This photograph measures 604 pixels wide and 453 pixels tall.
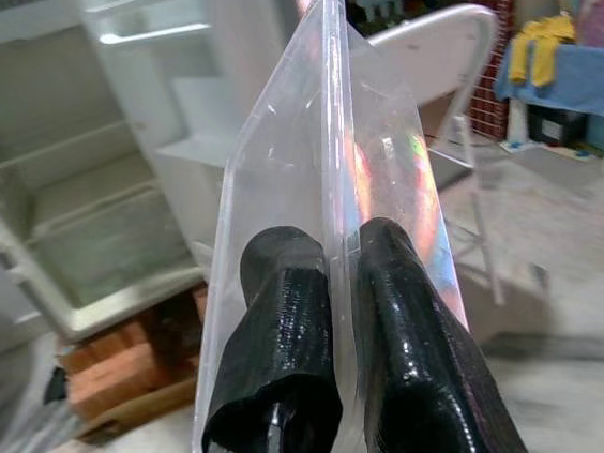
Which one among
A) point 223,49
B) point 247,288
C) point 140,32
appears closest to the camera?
point 247,288

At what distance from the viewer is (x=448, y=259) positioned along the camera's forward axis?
0.13m

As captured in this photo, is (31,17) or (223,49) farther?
(31,17)

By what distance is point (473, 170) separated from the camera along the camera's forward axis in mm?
921

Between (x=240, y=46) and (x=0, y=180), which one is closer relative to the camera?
(x=240, y=46)

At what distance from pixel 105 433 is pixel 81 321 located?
0.881ft

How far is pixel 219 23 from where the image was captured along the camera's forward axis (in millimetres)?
472

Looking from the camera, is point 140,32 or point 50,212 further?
point 50,212

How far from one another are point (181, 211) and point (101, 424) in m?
0.55

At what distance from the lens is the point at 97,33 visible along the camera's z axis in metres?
0.73

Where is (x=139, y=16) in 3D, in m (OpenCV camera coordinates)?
(-0.261, -0.338, 0.694)

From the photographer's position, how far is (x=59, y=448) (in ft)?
3.43

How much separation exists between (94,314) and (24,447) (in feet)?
1.25

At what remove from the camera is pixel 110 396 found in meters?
1.01

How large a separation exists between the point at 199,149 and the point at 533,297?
87.4cm

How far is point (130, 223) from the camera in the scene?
1.05 metres

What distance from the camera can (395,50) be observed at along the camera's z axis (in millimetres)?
676

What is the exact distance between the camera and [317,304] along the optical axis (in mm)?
68

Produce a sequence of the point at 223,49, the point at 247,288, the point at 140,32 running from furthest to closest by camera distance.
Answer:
1. the point at 140,32
2. the point at 223,49
3. the point at 247,288

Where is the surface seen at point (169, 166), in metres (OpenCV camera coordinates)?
(-0.257, -0.117, 0.844)

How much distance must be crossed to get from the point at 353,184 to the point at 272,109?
8.2cm

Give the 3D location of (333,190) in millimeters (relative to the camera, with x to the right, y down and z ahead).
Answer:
(7, -8, 94)

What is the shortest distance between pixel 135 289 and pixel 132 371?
19.5 centimetres
